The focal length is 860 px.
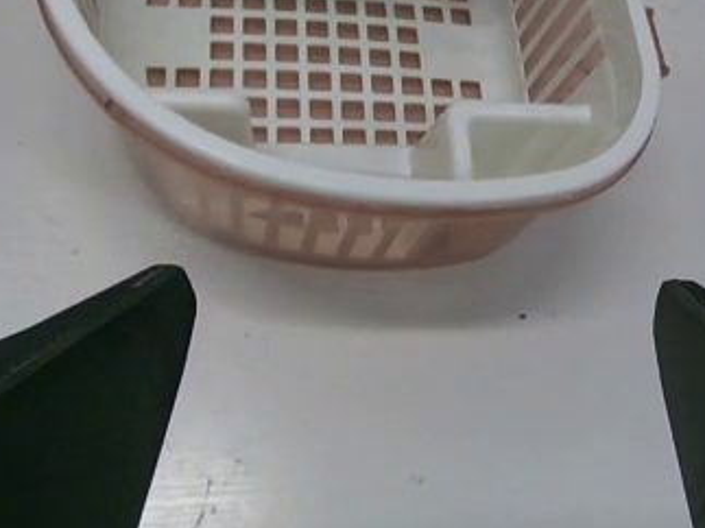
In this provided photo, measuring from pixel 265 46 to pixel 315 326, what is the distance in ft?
0.651

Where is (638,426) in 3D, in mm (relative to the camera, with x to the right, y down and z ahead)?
(184, 105, 545)

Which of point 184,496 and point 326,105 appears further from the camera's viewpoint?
point 326,105

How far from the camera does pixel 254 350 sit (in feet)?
1.732

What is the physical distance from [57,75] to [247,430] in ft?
0.862

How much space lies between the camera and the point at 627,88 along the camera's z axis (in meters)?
0.457

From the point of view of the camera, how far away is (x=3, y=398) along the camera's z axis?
96 mm

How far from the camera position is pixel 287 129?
57.3 centimetres

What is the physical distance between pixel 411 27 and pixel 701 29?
25.7 cm

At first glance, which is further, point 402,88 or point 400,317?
point 402,88

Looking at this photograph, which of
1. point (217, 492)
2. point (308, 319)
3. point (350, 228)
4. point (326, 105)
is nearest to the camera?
point (350, 228)

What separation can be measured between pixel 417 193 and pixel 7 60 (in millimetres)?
324

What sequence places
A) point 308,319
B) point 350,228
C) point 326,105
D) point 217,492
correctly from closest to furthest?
point 350,228 < point 217,492 < point 308,319 < point 326,105

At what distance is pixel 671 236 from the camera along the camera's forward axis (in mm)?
599

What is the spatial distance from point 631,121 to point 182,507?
320 millimetres

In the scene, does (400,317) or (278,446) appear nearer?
(278,446)

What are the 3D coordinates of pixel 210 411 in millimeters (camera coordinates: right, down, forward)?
(-80, 83, 512)

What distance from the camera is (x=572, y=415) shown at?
542 mm

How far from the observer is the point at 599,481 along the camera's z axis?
52.9 centimetres

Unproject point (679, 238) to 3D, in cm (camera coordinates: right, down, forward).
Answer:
(23.7, -1.8, 60.0)

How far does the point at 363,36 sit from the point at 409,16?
43 mm

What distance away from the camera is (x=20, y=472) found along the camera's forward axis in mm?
101

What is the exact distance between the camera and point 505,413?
1.761 feet
